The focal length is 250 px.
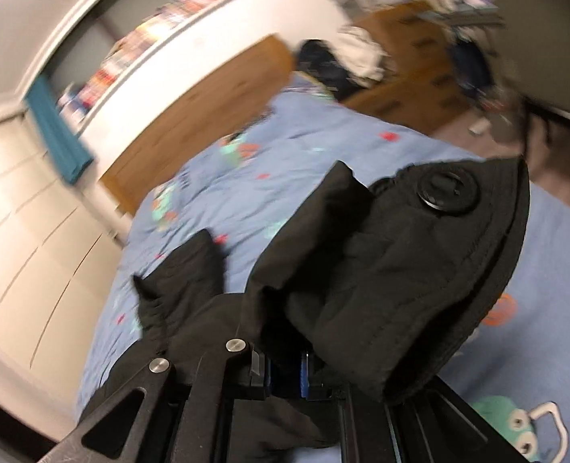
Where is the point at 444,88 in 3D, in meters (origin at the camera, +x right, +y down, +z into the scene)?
(0.993, -0.892, 1.121)

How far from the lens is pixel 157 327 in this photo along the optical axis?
0.468m

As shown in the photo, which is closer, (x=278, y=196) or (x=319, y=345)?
(x=319, y=345)

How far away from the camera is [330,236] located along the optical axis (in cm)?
7.7

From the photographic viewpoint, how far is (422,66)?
1.053 meters

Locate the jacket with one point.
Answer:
(381, 264)

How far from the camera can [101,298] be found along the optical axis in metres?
1.258

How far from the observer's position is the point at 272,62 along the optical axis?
126.1 centimetres

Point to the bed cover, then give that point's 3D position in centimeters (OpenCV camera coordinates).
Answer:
[320, 136], at (13.0, -34.7, 85.2)

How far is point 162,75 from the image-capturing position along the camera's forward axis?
1221 millimetres

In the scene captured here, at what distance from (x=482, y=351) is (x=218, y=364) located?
0.877 feet

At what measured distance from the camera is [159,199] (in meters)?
1.317

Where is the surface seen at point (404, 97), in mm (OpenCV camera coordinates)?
(689, -769, 1158)

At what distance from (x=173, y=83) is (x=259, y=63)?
56.4 centimetres

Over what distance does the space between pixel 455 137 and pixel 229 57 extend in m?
1.464

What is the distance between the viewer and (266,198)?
0.712m

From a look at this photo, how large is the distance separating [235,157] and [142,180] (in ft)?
2.784

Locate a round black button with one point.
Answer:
(447,192)

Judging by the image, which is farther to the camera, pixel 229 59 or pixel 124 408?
pixel 229 59

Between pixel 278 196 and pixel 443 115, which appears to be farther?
pixel 443 115
